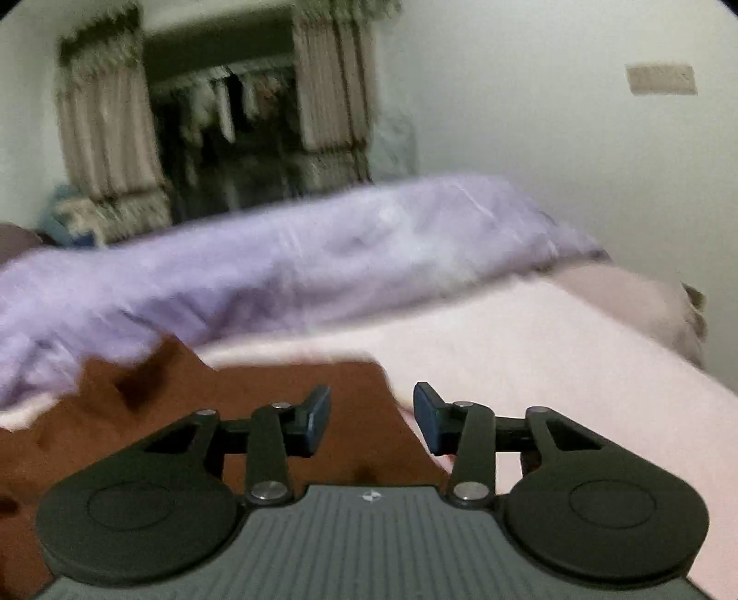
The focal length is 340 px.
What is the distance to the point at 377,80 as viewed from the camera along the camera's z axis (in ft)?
7.201

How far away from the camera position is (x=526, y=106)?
111.3 centimetres

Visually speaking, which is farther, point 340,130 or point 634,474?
point 340,130

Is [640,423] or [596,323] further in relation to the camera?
[596,323]

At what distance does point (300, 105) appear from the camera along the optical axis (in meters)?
2.061

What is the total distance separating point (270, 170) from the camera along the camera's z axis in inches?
115.14

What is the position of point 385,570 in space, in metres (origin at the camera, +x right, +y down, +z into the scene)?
(0.002, 0.037, 0.039)

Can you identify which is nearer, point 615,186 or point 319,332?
point 319,332

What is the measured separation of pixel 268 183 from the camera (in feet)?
9.726

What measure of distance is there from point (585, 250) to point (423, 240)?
1.007 ft

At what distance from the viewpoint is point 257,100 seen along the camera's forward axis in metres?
2.434

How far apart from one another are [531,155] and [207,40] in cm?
250.0

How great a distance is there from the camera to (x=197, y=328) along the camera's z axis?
415 millimetres

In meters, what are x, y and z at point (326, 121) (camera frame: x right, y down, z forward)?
(-0.326, -1.321, 2.152)

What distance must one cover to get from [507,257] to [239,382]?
404 millimetres

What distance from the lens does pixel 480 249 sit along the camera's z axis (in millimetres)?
498

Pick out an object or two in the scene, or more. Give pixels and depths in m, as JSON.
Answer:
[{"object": "greyish pillow", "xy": [646, 295], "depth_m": 0.397}, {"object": "pale pink bed sheet", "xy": [553, 369], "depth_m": 0.288}]

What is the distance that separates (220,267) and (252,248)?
0.084 meters
